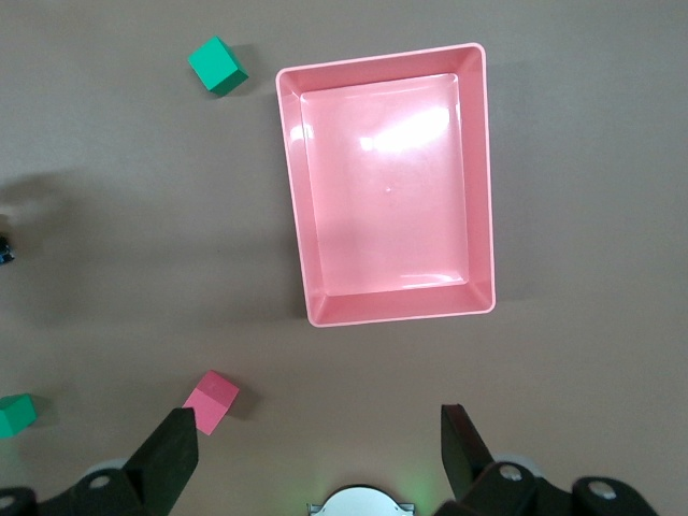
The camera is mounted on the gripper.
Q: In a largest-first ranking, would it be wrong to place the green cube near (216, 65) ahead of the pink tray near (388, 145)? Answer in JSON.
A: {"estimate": "yes"}
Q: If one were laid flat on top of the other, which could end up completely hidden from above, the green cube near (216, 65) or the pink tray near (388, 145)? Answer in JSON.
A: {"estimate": "the green cube"}
